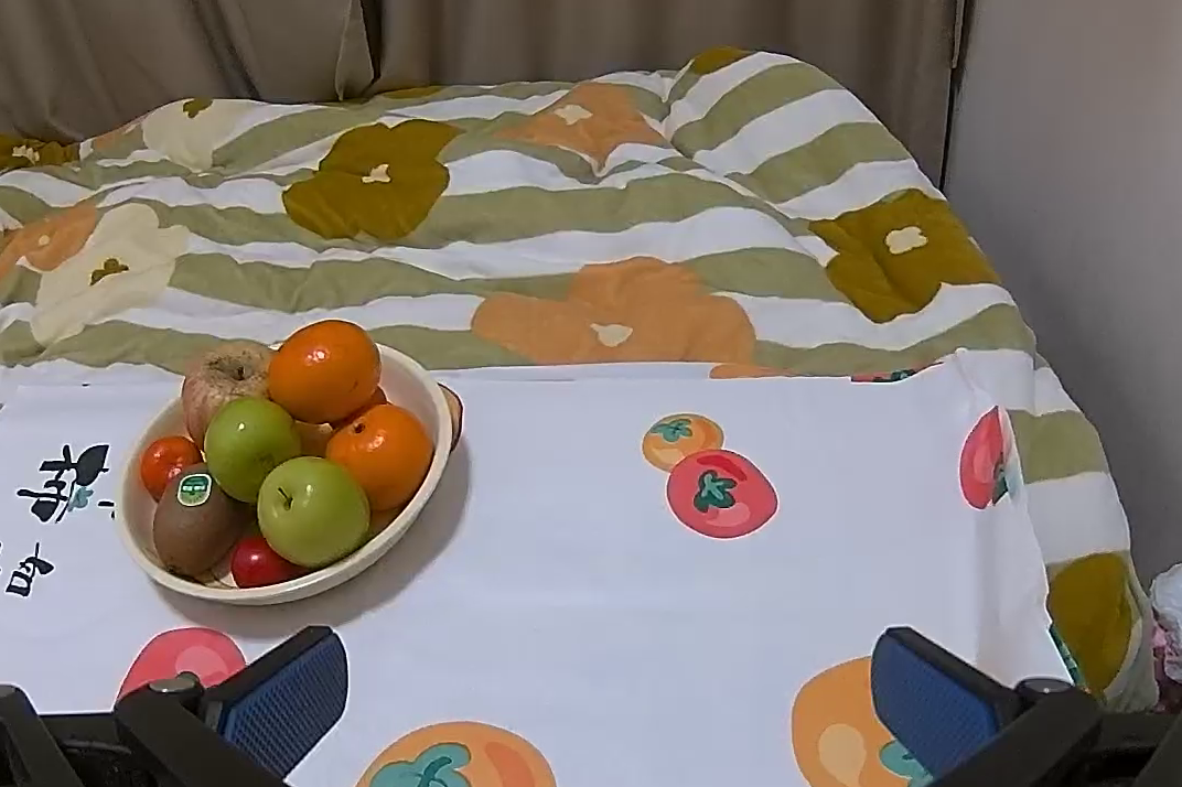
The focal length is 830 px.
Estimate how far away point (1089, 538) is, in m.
0.581
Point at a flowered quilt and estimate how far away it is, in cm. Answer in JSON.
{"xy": [727, 217], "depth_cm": 90.2}
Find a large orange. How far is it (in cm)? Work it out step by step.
Pixel: (328, 366)
Opposite edges: (288, 410), (366, 332)
Apparent span = sqrt((366 - 288)**2 + (410 - 332)**2) = 110 px
Actual span ~ 5.8 cm
Depth = focal length * actual span / apparent span = 830 * 5.8 / 110 = 43.8 cm
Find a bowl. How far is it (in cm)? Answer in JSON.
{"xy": [401, 380], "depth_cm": 47.3}
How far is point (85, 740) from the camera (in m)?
0.077
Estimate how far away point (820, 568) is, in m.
0.400
